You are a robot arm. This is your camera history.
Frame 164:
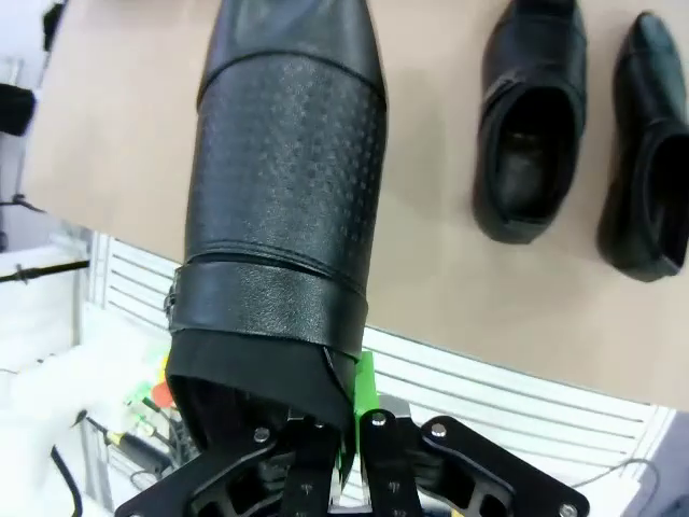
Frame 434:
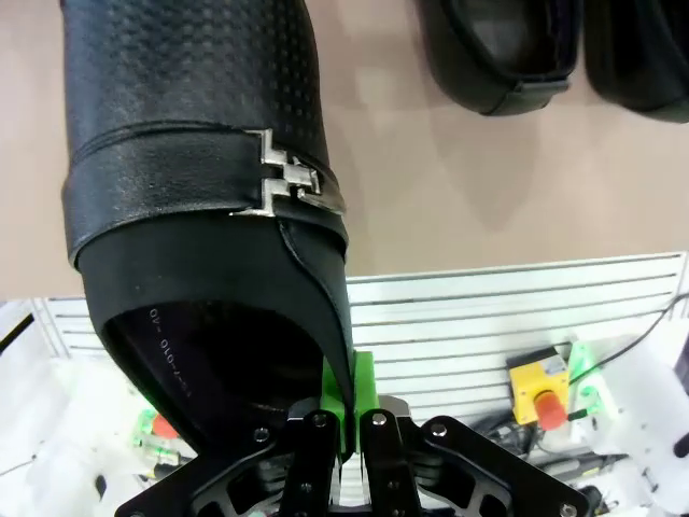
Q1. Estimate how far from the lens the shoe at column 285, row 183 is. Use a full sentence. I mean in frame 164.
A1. The range from the camera to the shoe at column 285, row 183 is 10.9 centimetres.

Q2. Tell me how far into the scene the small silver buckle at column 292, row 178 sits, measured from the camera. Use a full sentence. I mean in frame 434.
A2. The image puts the small silver buckle at column 292, row 178 at a depth of 8.8 centimetres.

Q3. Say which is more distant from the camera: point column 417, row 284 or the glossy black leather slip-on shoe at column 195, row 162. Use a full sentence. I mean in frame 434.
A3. Between the glossy black leather slip-on shoe at column 195, row 162 and point column 417, row 284, the one that lies farther from the camera is point column 417, row 284.

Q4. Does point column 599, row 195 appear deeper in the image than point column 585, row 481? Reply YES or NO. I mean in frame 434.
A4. NO

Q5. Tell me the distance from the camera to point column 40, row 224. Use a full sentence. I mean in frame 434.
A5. Measured from the camera, point column 40, row 224 is 27.7 centimetres away.

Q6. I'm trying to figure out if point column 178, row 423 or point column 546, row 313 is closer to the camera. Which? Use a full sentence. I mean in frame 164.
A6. Of point column 178, row 423 and point column 546, row 313, the shallower in depth is point column 546, row 313.

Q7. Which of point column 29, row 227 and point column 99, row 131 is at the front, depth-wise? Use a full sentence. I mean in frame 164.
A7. Of point column 29, row 227 and point column 99, row 131, the one in front from the camera's view is point column 99, row 131.

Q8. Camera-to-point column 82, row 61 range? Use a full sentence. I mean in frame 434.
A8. Point column 82, row 61 appears at a camera distance of 7.4 centimetres.

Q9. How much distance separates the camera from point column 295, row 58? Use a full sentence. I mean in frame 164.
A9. Point column 295, row 58 sits 11.2 centimetres from the camera.

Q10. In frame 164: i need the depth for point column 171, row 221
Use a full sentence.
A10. Point column 171, row 221 sits 42.4 centimetres from the camera.

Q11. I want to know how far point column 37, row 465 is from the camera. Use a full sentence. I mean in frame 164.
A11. Point column 37, row 465 appears at a camera distance of 34.8 centimetres.

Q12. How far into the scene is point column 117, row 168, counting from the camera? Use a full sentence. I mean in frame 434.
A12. The camera sees point column 117, row 168 at a depth of 7.3 centimetres.

